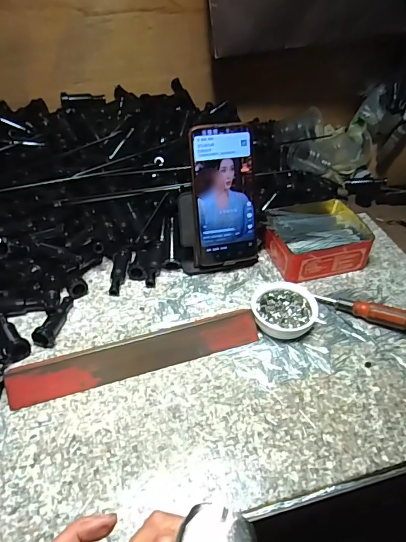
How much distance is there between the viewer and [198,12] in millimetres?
661

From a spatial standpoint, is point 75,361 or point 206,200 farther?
point 206,200

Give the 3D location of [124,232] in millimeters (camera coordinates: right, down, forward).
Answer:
(-105, -51, 572)

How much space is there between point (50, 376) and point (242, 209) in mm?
293

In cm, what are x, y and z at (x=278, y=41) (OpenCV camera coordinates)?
(10.8, -33.1, 61.6)

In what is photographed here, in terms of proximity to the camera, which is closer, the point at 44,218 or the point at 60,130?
the point at 44,218

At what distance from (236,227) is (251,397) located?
21.3 cm

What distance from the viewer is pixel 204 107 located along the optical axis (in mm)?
729

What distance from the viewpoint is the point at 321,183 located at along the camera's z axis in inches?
28.61

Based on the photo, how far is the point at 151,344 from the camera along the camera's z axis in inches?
17.64

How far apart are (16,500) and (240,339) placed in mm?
258

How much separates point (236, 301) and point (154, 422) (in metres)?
0.183

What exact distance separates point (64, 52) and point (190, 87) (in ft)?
0.666

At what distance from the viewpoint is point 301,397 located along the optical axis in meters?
0.427

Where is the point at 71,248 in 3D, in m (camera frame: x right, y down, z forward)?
(-0.168, -0.029, 0.545)

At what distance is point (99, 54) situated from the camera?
64.6 cm

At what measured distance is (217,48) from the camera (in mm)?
612

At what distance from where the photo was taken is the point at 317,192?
710 mm

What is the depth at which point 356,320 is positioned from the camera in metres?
0.501

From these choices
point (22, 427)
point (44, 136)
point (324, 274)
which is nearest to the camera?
point (22, 427)

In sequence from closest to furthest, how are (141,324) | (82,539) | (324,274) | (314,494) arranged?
(82,539)
(314,494)
(141,324)
(324,274)

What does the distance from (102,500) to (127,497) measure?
2.1cm

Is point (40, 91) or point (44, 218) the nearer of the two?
point (44, 218)
